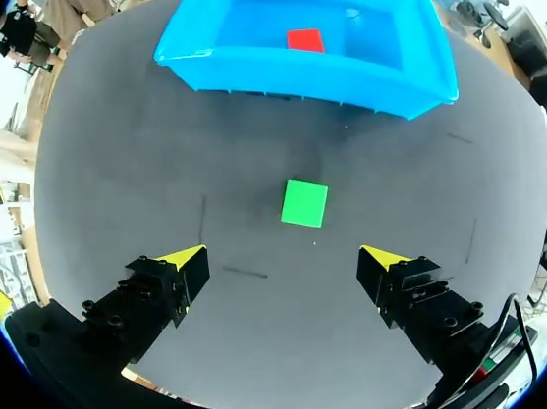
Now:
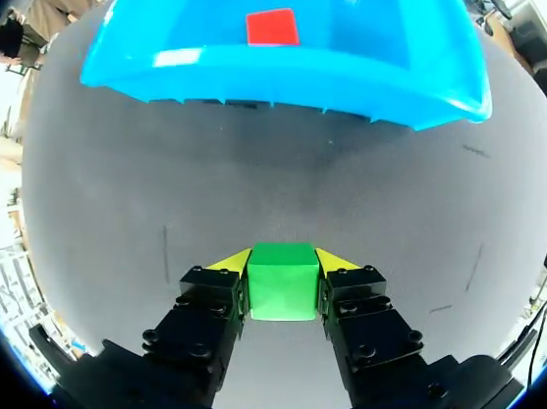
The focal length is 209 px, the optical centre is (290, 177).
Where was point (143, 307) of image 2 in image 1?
hidden
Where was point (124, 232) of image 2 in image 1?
[159, 204]
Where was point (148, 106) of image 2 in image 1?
[196, 95]
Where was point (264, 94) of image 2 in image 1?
[298, 89]
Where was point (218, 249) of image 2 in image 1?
[253, 212]
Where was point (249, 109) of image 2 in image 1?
[284, 101]
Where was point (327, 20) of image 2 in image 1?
[341, 36]
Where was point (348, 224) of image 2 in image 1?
[360, 190]
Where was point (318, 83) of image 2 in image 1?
[341, 80]
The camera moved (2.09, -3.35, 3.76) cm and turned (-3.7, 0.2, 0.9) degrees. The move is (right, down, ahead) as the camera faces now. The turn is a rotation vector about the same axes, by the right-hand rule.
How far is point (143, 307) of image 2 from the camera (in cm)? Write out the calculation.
Same point in image 1: hidden, so can't triangulate
Estimated depth ~ 14.4 cm
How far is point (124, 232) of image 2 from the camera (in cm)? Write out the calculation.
Same point in image 1: (159, 204)
Lens distortion: too large to triangulate
Estimated depth ~ 14.0 cm
